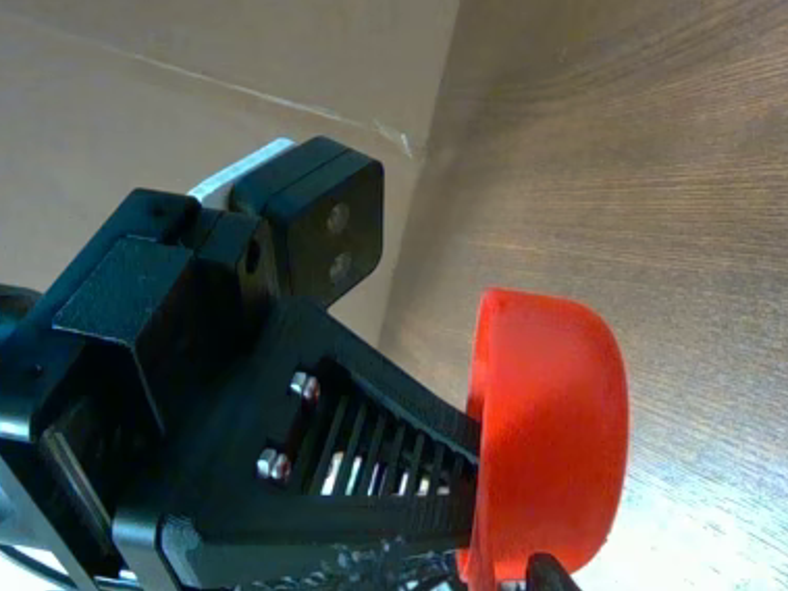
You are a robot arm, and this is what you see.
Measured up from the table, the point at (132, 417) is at 20.2 centimeters.
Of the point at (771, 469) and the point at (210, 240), the point at (771, 469) is lower.
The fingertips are 15.2 centimeters off the table.
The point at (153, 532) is 19.4 centimeters above the table.
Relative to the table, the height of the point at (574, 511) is 13.4 centimeters.
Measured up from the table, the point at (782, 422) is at 0.0 centimeters.
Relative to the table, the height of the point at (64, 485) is 21.0 centimeters.
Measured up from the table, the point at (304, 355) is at 17.2 centimeters.
